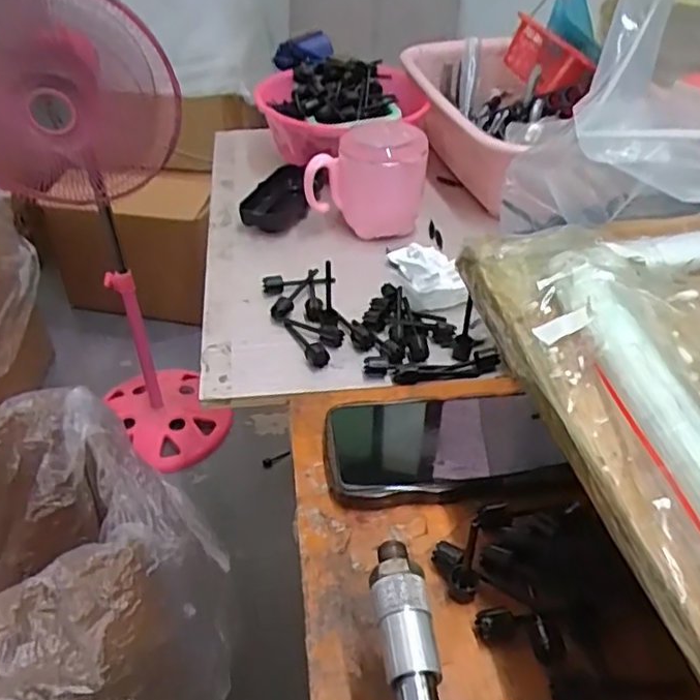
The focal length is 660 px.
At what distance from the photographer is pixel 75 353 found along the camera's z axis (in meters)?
1.645

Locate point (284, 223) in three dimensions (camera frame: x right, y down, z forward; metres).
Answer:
(-0.063, -0.122, 0.645)

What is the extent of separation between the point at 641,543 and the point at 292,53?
29.87 inches

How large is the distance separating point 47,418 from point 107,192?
1.257 feet

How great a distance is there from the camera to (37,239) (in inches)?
65.44

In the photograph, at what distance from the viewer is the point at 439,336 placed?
20.29 inches

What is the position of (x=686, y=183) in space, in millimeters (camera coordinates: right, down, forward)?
(176, -87, 355)

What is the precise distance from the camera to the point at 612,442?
0.254 m

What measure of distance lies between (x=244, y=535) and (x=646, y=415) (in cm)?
100.4

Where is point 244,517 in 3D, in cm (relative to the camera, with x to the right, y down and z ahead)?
(-19.4, 30.8, 120.4)

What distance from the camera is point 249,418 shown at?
1.422m

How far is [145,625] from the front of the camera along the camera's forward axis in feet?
2.110

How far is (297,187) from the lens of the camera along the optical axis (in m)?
0.700

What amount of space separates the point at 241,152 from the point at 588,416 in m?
0.659

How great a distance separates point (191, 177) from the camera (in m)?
1.642

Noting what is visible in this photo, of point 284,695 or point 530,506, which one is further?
point 284,695

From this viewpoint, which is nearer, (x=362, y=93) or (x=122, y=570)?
(x=122, y=570)

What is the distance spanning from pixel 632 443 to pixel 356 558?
17.8cm

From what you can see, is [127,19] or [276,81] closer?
[276,81]

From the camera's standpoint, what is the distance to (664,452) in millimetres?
238

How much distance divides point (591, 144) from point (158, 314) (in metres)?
1.528

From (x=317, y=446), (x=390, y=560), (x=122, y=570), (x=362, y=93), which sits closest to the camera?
(x=390, y=560)

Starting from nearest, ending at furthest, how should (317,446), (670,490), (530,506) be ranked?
(670,490) < (530,506) < (317,446)
